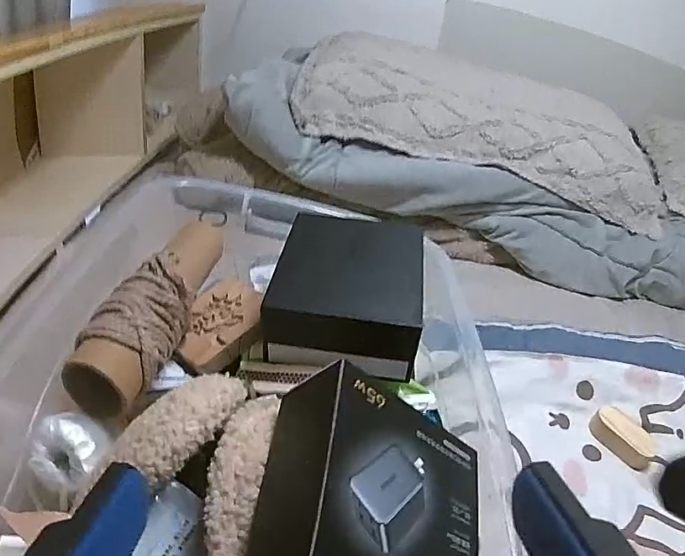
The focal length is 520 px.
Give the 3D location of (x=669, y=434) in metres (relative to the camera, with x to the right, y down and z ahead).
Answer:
(0.393, 0.176, 0.506)

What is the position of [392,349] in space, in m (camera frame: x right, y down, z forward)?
(0.029, 0.042, 0.302)

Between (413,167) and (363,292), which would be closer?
(363,292)

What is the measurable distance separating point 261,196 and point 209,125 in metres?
0.512

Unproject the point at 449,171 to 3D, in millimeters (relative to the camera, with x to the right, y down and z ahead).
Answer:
(165, -167, 782)

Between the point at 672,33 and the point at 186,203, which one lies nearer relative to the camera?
the point at 186,203

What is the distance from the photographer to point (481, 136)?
2.679ft

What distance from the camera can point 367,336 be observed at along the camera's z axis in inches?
11.74

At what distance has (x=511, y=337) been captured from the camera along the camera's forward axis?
2.110ft

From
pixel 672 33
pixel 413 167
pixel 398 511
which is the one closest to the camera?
pixel 398 511

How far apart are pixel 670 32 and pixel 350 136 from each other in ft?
3.084

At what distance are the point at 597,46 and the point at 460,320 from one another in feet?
3.524

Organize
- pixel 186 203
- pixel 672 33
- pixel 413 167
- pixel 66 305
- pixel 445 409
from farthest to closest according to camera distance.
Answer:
1. pixel 672 33
2. pixel 413 167
3. pixel 186 203
4. pixel 445 409
5. pixel 66 305

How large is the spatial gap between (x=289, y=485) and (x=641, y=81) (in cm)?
132.1

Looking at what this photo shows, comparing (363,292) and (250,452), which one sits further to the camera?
(363,292)

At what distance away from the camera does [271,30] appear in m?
1.115

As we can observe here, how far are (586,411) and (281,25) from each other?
3.388ft

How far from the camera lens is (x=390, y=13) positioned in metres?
1.080

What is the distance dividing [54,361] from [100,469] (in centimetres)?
8.0

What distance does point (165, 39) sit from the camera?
1111mm

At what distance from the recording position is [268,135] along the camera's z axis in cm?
75.0

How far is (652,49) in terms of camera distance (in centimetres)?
104.2

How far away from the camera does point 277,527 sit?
0.575 feet
